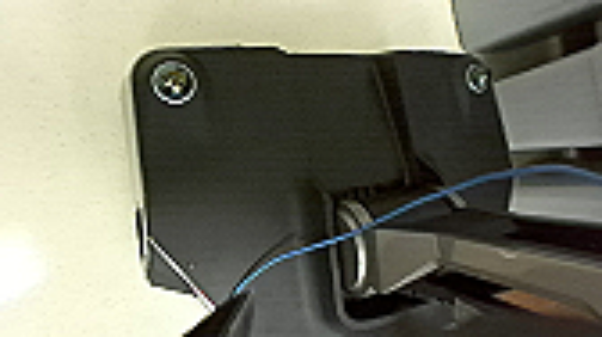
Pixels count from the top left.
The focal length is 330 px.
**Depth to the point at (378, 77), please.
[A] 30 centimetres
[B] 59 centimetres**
[B]

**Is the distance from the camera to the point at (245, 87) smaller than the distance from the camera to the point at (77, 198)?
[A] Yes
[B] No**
[A]

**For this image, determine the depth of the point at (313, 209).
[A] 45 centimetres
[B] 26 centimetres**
[A]

